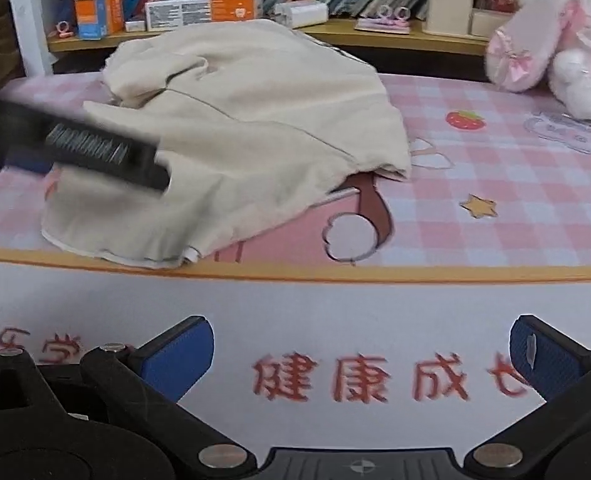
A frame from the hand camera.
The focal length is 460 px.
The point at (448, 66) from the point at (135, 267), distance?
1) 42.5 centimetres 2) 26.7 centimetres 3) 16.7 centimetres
1)
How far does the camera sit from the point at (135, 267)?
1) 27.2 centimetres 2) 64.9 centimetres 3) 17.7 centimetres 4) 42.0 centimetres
1)
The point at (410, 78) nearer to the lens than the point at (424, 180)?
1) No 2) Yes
1)
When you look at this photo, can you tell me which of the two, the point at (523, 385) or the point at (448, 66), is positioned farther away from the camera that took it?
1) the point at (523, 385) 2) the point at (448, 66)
2)
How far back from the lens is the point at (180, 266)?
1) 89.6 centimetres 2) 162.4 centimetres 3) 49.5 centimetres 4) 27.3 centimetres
4)
